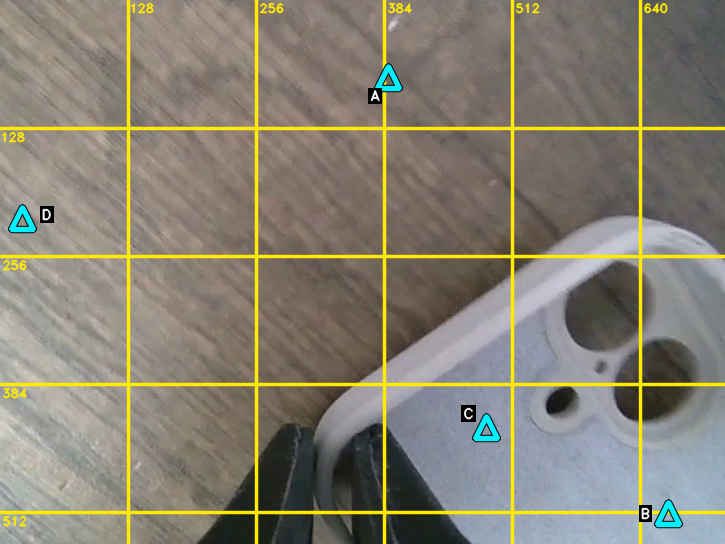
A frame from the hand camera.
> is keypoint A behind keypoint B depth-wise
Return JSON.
{"value": false}
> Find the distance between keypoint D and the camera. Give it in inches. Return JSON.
{"value_in": 3.4}
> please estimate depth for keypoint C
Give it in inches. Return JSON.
{"value_in": 4.3}
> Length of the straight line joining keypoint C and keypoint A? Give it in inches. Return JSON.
{"value_in": 2.6}
